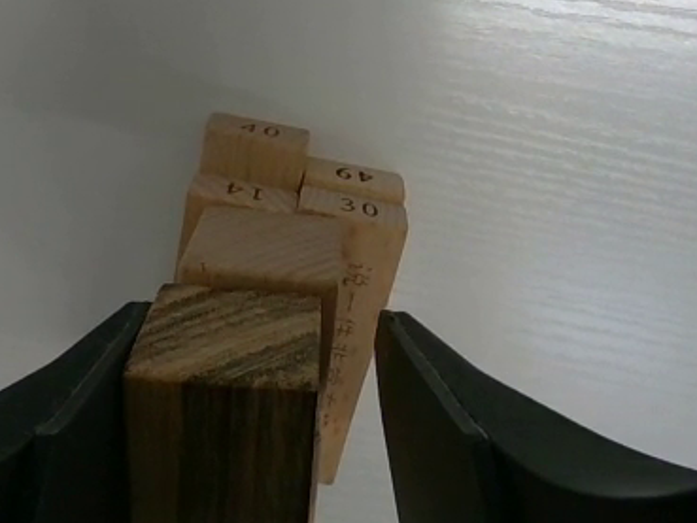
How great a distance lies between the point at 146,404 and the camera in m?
0.108

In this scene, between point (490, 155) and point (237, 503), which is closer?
point (237, 503)

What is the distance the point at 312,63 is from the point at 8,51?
7.5 cm

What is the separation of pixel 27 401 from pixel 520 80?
0.436ft

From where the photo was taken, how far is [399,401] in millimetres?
117

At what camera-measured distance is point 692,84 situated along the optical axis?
0.179 metres

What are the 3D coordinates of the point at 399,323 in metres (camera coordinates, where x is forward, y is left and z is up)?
(0.130, -0.008, -0.011)

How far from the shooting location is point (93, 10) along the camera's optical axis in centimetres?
16.8

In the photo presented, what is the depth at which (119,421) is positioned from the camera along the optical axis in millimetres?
107

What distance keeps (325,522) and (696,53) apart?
0.549ft

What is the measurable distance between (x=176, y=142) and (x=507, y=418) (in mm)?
121

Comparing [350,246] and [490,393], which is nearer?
[490,393]

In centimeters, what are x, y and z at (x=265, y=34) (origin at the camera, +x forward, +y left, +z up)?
(17.2, 2.0, 5.4)

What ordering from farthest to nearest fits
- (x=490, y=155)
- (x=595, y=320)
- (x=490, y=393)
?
(x=595, y=320), (x=490, y=155), (x=490, y=393)

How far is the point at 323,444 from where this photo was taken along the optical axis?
190mm

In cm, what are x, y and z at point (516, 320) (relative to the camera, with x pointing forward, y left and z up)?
(20.6, -4.5, -1.5)

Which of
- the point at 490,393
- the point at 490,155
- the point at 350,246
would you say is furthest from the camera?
the point at 490,155

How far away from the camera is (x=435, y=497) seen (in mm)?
94

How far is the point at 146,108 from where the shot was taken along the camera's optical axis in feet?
0.587

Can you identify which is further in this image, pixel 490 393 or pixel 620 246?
pixel 620 246

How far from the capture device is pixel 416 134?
0.183m

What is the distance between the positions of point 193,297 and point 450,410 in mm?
54

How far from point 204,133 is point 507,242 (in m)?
0.082
